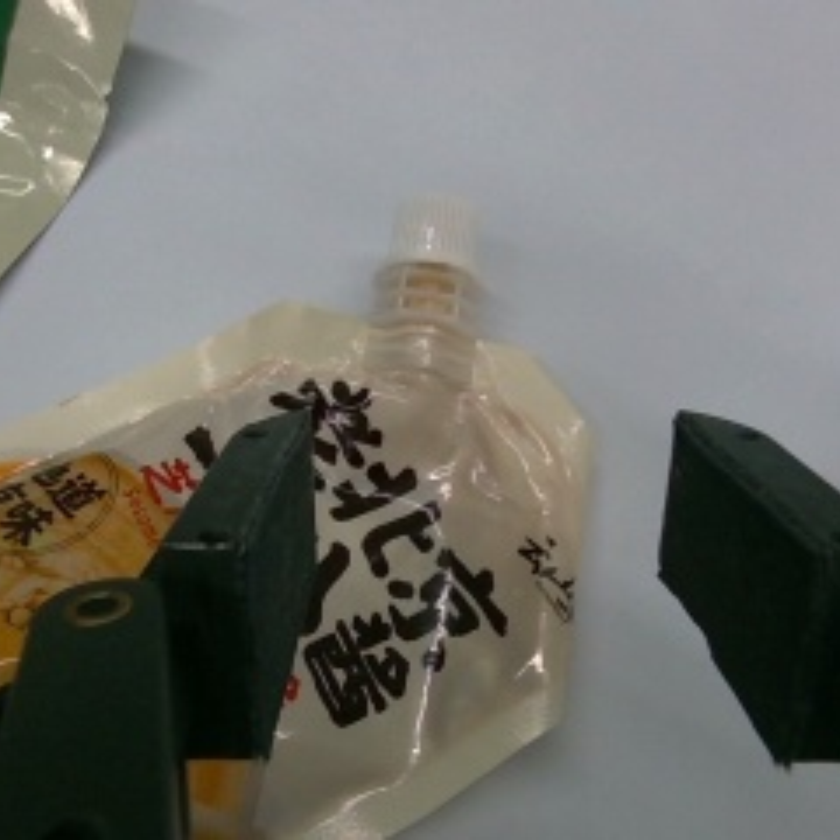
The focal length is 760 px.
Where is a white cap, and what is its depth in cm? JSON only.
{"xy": [435, 218], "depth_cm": 17.7}
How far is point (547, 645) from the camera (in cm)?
13.3
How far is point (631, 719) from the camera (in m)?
0.128
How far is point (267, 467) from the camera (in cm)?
8.4
